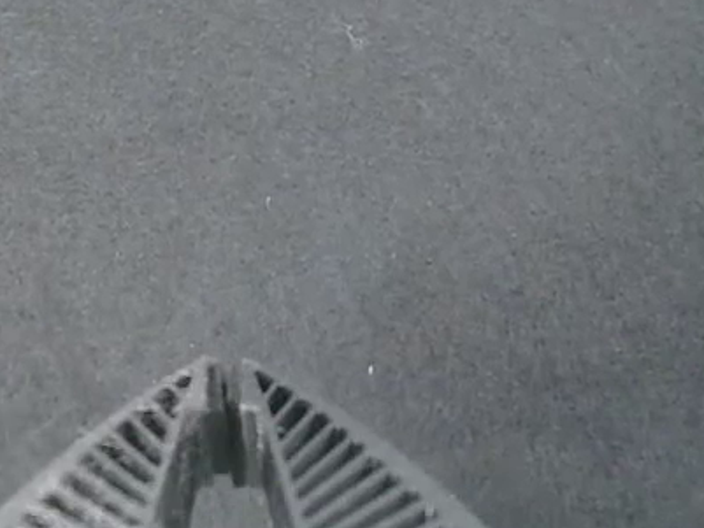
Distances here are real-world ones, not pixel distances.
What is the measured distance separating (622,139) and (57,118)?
0.455 feet

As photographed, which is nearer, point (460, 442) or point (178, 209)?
point (460, 442)

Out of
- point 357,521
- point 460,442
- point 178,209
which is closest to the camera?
point 357,521

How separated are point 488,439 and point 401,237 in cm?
4.9

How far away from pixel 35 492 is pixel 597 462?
0.372 ft

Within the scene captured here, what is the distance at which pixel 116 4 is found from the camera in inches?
8.38

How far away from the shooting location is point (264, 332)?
0.180m

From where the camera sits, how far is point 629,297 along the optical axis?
0.177 m

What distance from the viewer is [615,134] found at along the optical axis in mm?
190

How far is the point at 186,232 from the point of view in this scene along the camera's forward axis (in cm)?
18.9

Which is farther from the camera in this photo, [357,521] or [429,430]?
[429,430]

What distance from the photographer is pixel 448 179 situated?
18.9 cm

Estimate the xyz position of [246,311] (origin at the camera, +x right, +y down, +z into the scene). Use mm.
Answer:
(-24, 11, 182)

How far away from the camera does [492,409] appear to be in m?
0.170

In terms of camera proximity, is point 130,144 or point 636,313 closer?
point 636,313

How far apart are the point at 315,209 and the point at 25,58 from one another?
0.092 meters

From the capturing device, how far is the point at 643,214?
18.3 centimetres

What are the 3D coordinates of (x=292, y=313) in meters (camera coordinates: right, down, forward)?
(-0.014, 0.011, 0.181)

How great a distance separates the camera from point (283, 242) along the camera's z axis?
0.613 ft

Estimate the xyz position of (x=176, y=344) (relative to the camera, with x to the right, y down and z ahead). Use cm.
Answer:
(-4.0, 1.9, 18.0)

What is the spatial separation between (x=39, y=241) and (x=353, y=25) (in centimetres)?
9.6

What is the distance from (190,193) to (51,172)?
3.7cm

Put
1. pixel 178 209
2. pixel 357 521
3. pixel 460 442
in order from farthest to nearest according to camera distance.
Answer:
pixel 178 209 → pixel 460 442 → pixel 357 521
